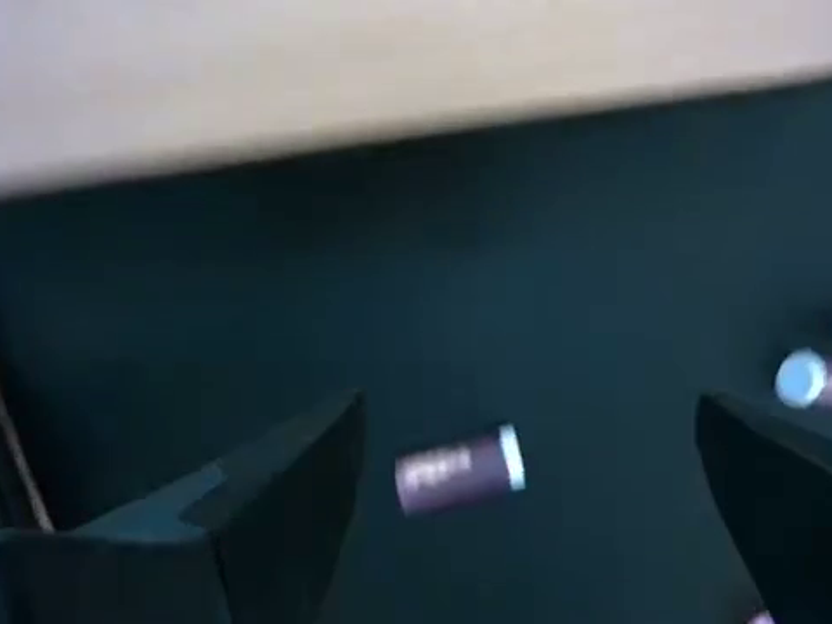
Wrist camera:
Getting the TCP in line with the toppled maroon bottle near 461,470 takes 2 cm to the left and 11 cm down.
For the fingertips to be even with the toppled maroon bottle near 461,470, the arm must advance 14 cm.
